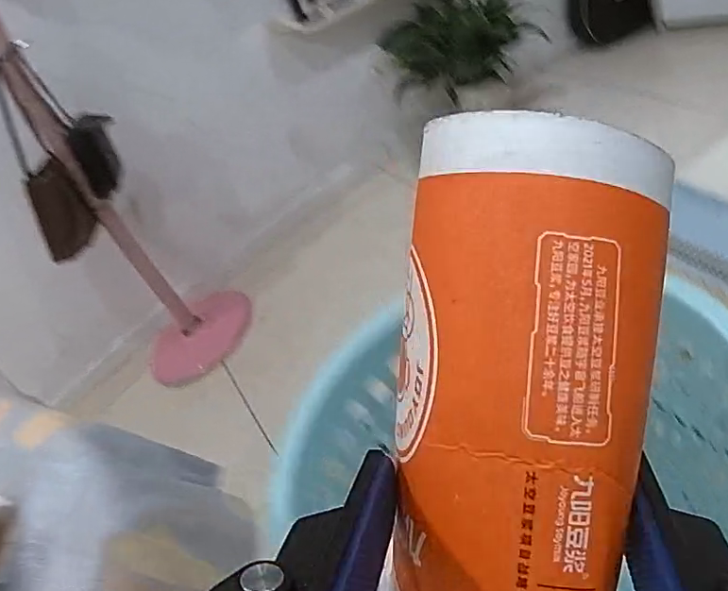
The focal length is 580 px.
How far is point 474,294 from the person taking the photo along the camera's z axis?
0.303ft

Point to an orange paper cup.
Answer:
(531, 414)

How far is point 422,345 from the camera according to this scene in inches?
3.93

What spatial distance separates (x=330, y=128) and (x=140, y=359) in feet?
3.197

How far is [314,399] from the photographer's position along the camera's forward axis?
353mm

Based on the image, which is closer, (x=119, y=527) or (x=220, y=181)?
(x=119, y=527)

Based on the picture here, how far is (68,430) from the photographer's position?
298 mm

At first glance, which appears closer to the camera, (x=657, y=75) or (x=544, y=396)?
(x=544, y=396)

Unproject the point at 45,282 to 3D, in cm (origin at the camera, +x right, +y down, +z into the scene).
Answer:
(-102.7, -5.4, 165.4)

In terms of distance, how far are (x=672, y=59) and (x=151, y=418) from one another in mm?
2173

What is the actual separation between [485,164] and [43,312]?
1921 millimetres

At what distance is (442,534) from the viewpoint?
0.094 m

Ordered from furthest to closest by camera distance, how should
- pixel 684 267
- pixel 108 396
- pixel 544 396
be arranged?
pixel 108 396, pixel 684 267, pixel 544 396

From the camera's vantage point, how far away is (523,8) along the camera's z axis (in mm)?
1999

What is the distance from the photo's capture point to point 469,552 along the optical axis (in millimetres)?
90

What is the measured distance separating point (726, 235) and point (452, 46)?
1326mm

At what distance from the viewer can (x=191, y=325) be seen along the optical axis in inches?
68.19

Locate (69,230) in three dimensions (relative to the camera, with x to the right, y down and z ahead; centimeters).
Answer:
(-76.7, -16.9, 135.2)
